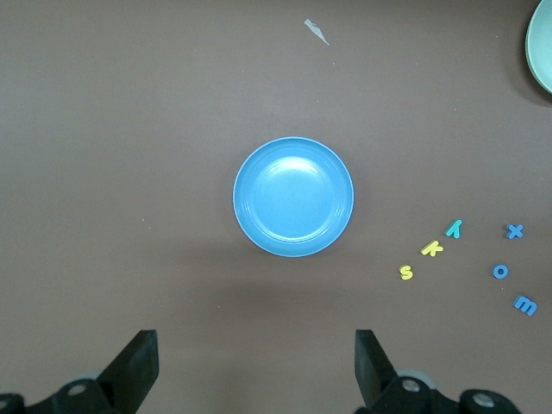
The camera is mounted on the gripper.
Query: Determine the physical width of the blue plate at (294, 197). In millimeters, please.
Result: 195 mm
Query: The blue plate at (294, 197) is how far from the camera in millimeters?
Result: 565 mm
